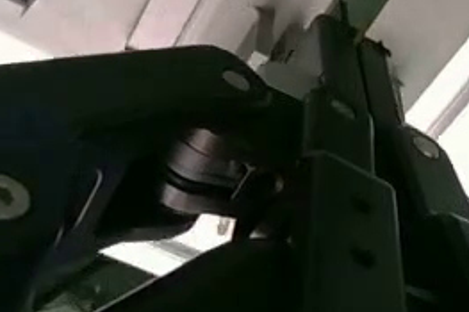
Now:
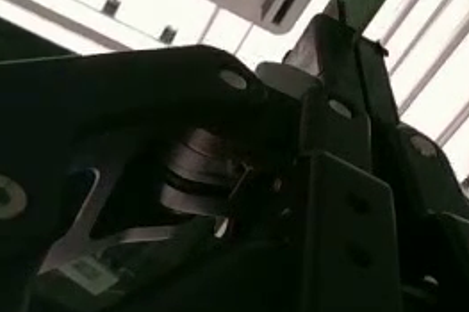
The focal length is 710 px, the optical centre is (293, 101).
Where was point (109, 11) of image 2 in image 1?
hidden
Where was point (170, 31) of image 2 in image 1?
hidden
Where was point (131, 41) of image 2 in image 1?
hidden
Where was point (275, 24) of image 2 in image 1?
hidden
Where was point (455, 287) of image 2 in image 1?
on the gripper
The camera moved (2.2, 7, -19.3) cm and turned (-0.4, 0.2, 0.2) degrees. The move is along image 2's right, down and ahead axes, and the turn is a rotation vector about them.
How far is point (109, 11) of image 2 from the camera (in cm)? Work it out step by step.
In image 1: hidden, so can't triangulate
Depth: about 44.9 cm
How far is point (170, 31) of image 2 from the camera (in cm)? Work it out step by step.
In image 1: hidden, so can't triangulate
Depth: about 45.4 cm
